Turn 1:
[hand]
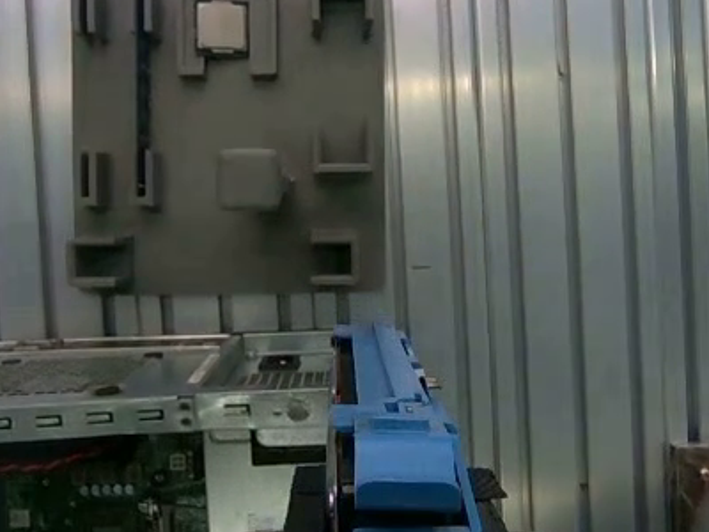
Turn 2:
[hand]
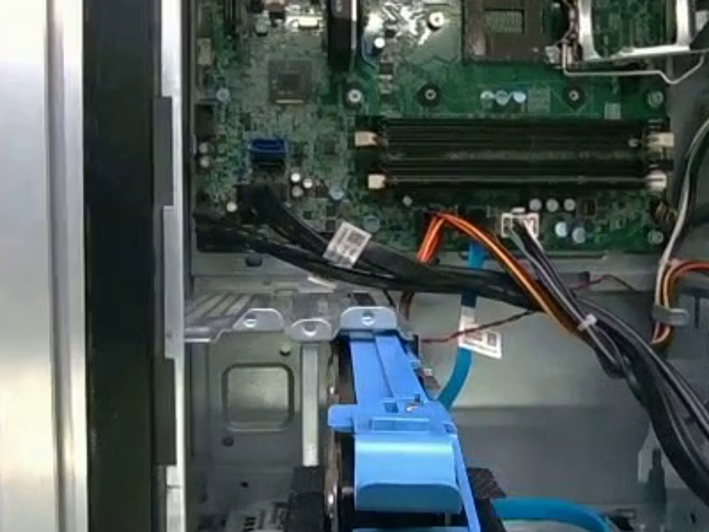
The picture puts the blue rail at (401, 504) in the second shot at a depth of 12.1 cm.
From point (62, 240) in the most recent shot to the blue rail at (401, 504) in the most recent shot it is 30.0 cm.
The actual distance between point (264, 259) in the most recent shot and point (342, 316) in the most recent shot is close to 15.0 cm.
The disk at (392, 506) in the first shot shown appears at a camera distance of 12.7 cm.
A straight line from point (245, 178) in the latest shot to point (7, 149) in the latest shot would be 13.0 cm long.
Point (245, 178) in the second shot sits 35.2 cm from the camera.
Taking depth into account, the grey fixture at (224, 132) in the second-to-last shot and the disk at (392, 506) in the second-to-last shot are 37.1 cm apart.
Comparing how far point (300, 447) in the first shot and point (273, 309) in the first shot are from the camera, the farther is point (273, 309) in the first shot.
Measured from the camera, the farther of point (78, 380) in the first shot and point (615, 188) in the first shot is point (615, 188) in the first shot.
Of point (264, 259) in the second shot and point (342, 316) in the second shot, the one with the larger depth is point (264, 259) in the second shot.
